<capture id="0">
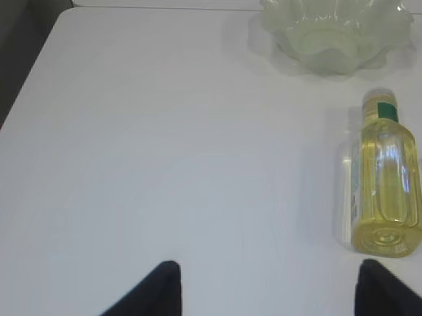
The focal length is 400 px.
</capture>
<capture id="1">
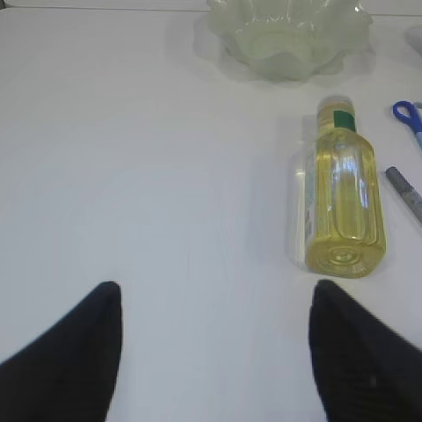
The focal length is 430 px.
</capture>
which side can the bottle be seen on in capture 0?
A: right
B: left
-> A: right
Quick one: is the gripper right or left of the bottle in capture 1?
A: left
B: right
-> A: left
